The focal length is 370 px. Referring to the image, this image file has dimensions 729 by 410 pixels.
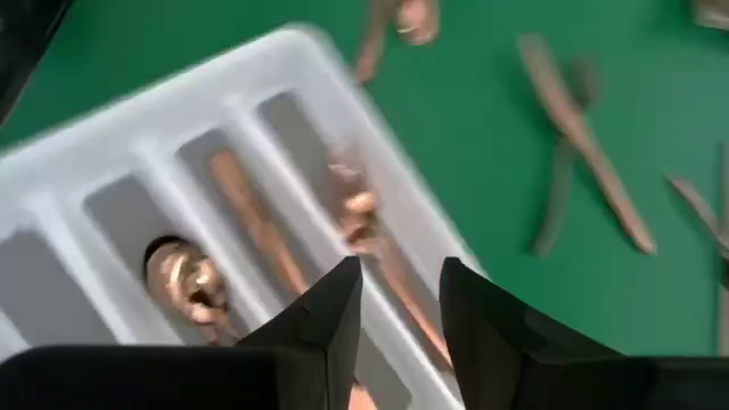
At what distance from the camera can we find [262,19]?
0.858 feet

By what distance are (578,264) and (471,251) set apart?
10.6 cm

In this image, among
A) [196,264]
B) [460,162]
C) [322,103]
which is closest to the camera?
[196,264]

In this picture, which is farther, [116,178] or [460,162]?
[460,162]

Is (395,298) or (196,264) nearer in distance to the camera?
(196,264)

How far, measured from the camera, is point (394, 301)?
0.250m

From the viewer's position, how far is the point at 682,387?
35mm

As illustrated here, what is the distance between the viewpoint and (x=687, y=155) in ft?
1.229

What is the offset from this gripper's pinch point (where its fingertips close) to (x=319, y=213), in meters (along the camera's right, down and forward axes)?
(-0.040, -0.014, 0.126)

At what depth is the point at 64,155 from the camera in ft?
0.609

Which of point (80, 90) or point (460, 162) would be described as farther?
point (460, 162)

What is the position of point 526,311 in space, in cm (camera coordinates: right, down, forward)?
(3.1, 2.0, 7.1)

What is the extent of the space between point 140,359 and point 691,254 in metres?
0.471

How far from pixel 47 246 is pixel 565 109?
0.384 m

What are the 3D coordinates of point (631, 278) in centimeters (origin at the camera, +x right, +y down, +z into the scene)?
(24.1, 6.5, 33.1)

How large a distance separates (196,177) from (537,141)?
273 millimetres

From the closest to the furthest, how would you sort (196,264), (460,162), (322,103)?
(196,264) < (322,103) < (460,162)

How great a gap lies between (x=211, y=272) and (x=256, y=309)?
36 mm

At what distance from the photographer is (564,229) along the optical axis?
1.037ft

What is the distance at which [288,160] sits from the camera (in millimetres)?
247

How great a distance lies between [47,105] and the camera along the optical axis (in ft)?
0.707

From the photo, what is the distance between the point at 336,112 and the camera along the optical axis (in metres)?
0.241

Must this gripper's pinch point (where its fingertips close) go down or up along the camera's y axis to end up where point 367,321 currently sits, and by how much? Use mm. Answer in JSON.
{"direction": "down", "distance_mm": 58}

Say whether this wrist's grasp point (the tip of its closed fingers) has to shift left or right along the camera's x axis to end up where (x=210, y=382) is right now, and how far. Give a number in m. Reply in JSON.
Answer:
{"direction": "left", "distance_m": 0.026}

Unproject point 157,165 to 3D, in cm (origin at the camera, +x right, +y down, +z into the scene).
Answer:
(-12.5, -2.5, 21.9)

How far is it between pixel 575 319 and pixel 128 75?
379mm

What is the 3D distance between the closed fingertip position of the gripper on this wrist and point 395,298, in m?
0.149
